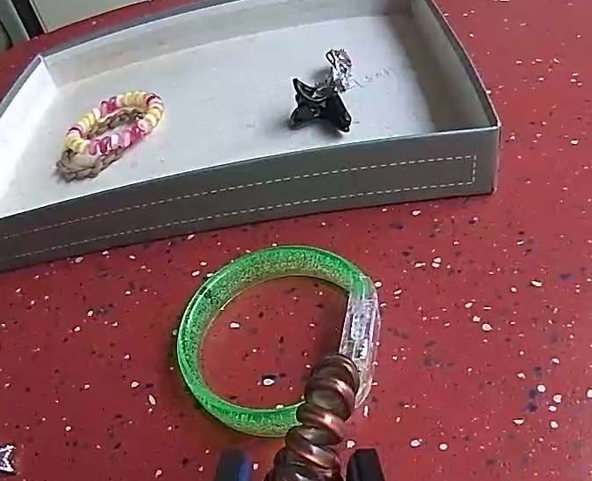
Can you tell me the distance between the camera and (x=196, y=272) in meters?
0.23

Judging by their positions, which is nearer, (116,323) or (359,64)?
(116,323)

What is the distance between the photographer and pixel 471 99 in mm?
240

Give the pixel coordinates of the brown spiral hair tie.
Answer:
(306, 480)

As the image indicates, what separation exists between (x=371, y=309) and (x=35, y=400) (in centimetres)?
14.4

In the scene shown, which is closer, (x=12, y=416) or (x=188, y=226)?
(x=12, y=416)

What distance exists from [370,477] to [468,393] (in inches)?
3.38

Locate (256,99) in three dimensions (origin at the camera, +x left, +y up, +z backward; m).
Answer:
(0.023, 0.083, -0.309)

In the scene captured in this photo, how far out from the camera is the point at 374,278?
21.0 centimetres

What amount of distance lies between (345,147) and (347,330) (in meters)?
0.07

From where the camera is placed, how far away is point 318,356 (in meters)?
0.19

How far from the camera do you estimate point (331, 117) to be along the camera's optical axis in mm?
268

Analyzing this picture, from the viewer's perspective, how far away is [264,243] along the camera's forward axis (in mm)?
233

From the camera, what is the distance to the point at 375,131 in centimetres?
26.6

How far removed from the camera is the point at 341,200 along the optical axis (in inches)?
9.13

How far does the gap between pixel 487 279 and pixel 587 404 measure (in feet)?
0.20

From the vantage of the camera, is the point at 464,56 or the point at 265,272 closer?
the point at 265,272

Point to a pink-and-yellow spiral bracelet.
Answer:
[113,131]

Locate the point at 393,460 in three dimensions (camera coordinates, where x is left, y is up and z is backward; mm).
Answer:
(-31, -69, -159)
